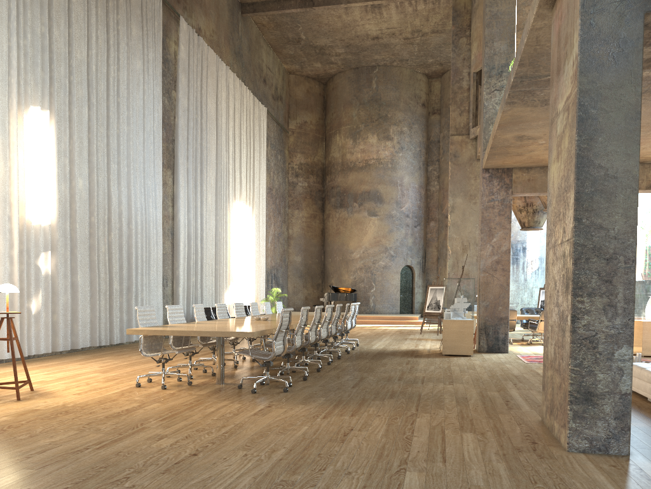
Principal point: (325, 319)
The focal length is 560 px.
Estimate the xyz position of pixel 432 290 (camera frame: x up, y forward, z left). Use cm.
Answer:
(94, 1739, -333)

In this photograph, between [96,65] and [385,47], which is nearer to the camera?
[96,65]

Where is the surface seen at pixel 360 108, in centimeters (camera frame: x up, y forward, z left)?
(964, 2550, -161)

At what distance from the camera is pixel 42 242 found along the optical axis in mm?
10039

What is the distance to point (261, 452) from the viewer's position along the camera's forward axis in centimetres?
421

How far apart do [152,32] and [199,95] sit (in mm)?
2694

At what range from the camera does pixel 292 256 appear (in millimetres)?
26748

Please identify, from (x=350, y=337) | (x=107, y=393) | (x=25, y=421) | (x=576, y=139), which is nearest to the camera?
(x=576, y=139)

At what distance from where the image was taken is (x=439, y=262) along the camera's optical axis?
26.7 meters

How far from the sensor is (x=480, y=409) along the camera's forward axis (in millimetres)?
5903

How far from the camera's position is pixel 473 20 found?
59.1 feet

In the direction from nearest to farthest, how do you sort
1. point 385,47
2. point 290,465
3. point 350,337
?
point 290,465 → point 350,337 → point 385,47

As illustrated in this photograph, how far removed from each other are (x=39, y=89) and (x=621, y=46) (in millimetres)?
9421

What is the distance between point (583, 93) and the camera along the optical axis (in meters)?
4.17

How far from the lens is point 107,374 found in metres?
8.16

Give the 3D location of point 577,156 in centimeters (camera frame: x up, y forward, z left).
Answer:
(123, 420, -189)

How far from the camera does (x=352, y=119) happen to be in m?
25.7

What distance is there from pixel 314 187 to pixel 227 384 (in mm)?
21173

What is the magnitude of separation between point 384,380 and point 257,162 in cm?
1568

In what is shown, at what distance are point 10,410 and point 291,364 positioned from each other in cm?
469

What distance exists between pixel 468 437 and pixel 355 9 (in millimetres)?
19891

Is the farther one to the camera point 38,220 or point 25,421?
point 38,220

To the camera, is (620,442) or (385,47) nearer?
(620,442)
